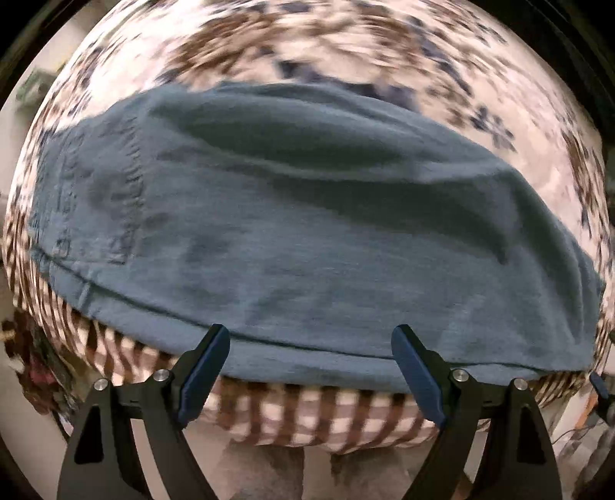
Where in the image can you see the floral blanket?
(346, 50)

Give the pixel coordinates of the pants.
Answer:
[292, 227]

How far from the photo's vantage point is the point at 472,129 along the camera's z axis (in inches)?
9.04

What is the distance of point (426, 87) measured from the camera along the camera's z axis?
8.90 inches

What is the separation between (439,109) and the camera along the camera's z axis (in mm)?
225

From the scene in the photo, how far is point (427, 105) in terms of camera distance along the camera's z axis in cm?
22.3

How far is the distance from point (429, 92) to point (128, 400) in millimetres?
405

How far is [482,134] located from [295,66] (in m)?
0.28

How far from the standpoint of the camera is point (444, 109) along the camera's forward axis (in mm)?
226

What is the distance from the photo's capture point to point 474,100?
0.782 feet

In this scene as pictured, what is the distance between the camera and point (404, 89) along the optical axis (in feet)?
0.73

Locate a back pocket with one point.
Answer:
[100, 200]

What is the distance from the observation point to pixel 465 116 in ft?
0.75

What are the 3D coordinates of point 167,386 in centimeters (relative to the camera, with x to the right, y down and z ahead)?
(-4.8, 4.0, 6.1)

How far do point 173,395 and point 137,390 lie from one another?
15 millimetres

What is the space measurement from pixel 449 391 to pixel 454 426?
1.8 centimetres

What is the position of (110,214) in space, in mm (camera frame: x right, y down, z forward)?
(-204, -55, 172)
